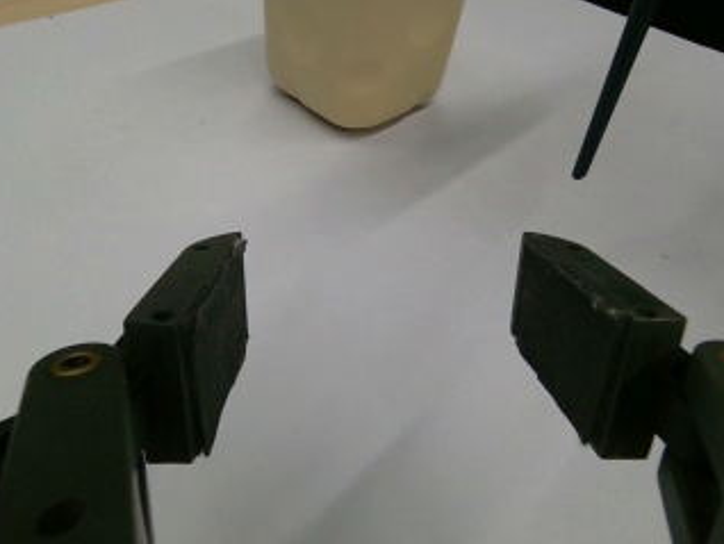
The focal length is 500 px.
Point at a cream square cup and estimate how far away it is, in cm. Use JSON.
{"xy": [363, 55], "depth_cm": 23.3}
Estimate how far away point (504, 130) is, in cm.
29.1
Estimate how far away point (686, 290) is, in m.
0.22
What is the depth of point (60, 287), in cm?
18.6
